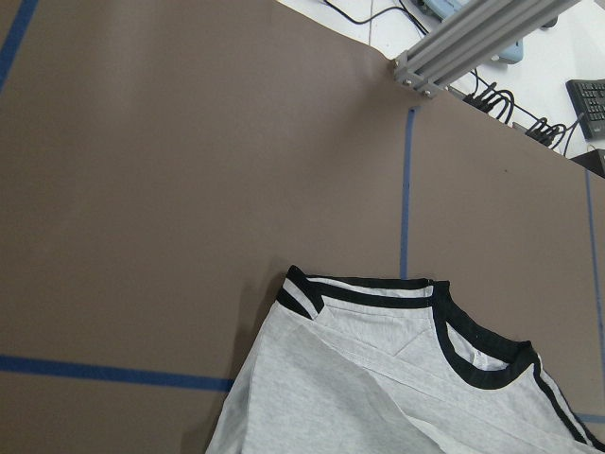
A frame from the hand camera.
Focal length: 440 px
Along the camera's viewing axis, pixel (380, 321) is 0.468 m out.
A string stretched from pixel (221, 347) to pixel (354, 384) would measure 0.145 m.
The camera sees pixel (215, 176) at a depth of 0.391 m.
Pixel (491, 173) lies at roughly 0.629 m from the camera.
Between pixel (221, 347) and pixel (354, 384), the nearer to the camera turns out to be pixel (221, 347).
